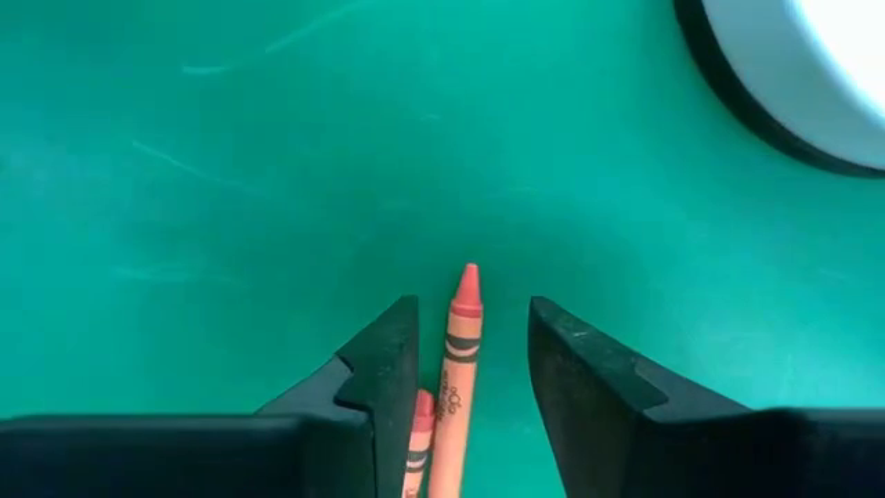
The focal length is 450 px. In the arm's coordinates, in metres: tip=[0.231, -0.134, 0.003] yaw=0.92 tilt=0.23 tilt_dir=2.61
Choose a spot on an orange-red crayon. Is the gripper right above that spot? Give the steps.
Orange-red crayon: pixel (465, 311)
Where the gripper would land: (482, 319)
Gap right in the image ~ -0.004 m
Gap up in the image ~ 0.002 m
Image right, in the arm's axes = (cos(yaw), sin(yaw)) = (cos(0.92), sin(0.92)) = (0.606, 0.796)
Image up, in the arm's axes = (-sin(yaw), cos(yaw)) = (-0.796, 0.606)
Move = gap right * image right + gap up * image up = -0.004 * (0.606, 0.796) + 0.002 * (-0.796, 0.606) = (-0.004, -0.002) m
Goal = tip + move = (0.231, -0.134) + (-0.004, -0.002) = (0.227, -0.136) m
Distance to move = sqrt((-0.004)**2 + (-0.002)**2) = 0.004 m
Lined up (within 0.02 m)? 0.004 < 0.02, so yes
